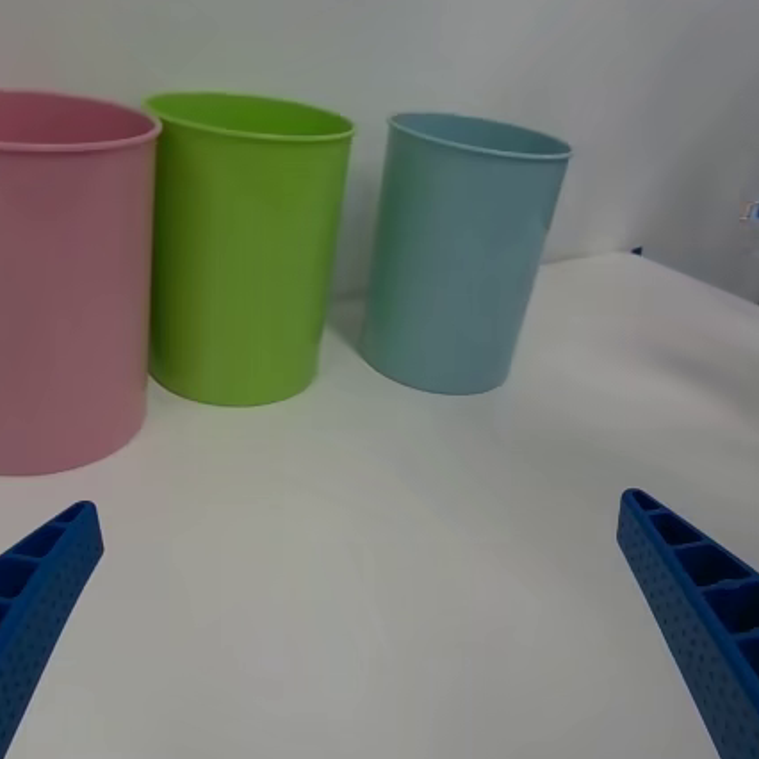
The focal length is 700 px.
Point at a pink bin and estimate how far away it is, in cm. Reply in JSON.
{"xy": [31, 280], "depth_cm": 37.9}
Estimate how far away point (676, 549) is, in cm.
13.5
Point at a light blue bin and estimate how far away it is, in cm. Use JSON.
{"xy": [460, 252], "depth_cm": 54.5}
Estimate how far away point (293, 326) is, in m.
0.525
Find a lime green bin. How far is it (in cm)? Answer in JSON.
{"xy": [244, 244], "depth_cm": 47.4}
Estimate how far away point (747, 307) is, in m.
0.917
